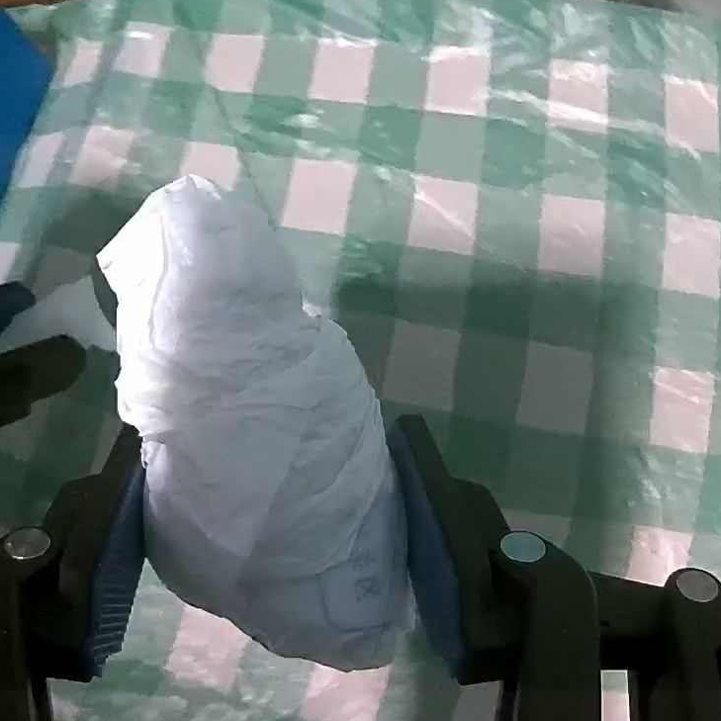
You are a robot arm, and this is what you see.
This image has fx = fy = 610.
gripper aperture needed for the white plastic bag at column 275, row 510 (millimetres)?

Around 40 millimetres across.

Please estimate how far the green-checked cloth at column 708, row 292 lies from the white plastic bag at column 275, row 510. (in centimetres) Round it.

Just about 24 centimetres.

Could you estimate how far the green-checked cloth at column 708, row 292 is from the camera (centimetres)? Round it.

Approximately 22 centimetres.

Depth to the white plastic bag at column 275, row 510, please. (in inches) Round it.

3 inches or so.

